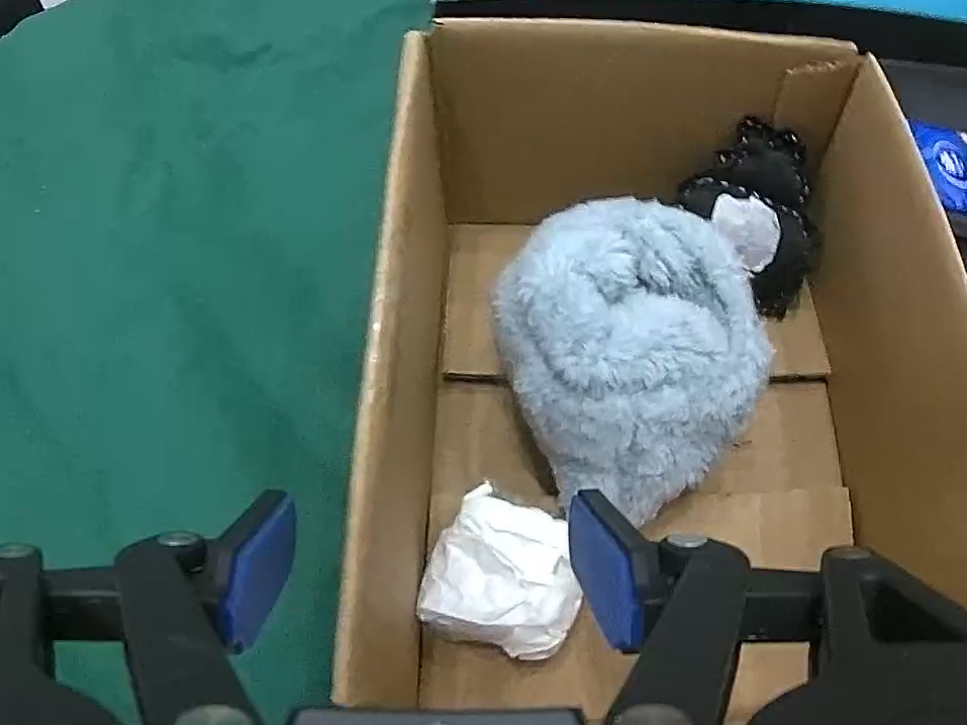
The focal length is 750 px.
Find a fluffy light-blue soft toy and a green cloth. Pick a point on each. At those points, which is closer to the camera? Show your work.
Fluffy light-blue soft toy: at (633, 342), depth ≈ 18.4 cm
Green cloth: at (60, 305), depth ≈ 30.7 cm
Depths: 18.4 < 30.7
Closer: fluffy light-blue soft toy
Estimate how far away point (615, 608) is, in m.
0.101
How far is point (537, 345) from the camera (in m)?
0.193
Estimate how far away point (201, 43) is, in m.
0.391
